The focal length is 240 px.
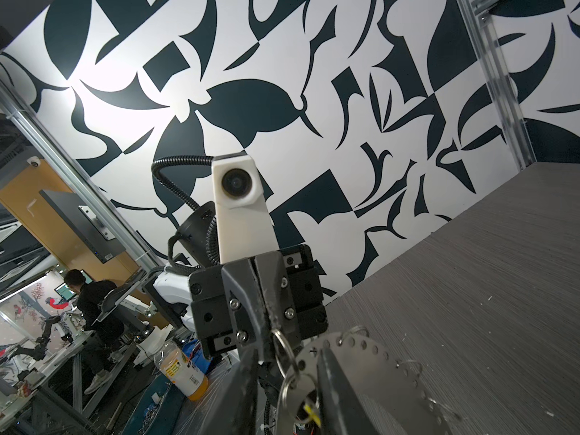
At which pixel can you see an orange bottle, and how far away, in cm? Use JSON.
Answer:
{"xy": [182, 371], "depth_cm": 67.3}

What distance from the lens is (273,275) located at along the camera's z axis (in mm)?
161

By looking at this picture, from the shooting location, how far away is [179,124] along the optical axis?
24.14 inches

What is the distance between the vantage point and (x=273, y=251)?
0.18 metres

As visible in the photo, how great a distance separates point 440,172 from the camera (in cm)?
70.0

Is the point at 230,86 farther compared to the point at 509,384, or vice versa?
the point at 230,86

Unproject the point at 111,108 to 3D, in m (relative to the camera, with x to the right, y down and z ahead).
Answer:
(-0.433, -0.248, 0.593)

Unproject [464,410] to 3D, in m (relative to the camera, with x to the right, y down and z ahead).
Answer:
(0.241, 0.249, 0.334)

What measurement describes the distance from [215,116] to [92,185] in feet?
1.19

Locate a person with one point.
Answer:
(95, 313)

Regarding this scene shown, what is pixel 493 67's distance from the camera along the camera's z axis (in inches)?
24.59

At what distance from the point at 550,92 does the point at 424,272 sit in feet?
1.57

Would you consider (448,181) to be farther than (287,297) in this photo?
Yes

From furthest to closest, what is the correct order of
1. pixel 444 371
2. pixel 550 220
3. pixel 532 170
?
pixel 532 170
pixel 550 220
pixel 444 371

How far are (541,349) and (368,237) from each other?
42.5 centimetres

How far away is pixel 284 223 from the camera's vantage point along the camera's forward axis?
69.9cm

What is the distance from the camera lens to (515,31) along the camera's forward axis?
1.837ft

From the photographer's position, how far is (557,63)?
0.53m

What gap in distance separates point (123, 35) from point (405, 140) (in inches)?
28.88
